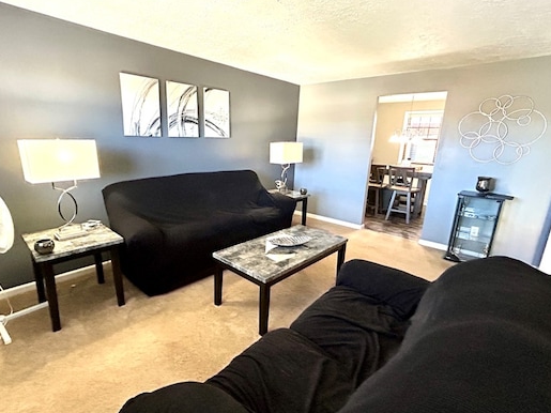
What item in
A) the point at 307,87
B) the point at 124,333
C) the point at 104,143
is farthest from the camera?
the point at 307,87

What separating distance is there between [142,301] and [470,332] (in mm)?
2230

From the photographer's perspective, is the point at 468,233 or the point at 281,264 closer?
the point at 281,264

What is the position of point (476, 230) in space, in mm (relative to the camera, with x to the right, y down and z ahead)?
(2367, 288, 3458)

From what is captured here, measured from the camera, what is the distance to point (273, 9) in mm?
2033

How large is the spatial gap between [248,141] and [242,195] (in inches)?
38.0

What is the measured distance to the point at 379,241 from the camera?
4.02 m

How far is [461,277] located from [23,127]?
3.10 metres

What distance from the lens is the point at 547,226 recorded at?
319 centimetres

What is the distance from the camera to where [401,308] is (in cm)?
158

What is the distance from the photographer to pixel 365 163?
14.3 ft

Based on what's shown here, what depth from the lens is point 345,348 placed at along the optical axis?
1.30 metres

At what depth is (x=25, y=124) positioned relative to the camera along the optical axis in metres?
2.10

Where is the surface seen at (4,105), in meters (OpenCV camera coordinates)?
(-2.09, -0.78, 1.98)

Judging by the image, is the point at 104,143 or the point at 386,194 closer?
the point at 104,143

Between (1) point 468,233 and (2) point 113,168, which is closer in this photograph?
(2) point 113,168

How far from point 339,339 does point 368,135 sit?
3.53 m

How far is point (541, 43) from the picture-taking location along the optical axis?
2655mm

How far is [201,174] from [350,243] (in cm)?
218

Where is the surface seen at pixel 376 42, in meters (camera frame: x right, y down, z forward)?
(0.93, -1.55, 2.69)

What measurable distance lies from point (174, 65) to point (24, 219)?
2.15 meters

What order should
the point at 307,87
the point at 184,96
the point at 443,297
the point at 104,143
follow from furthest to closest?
the point at 307,87 > the point at 184,96 > the point at 104,143 > the point at 443,297

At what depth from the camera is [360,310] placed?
1.55 meters
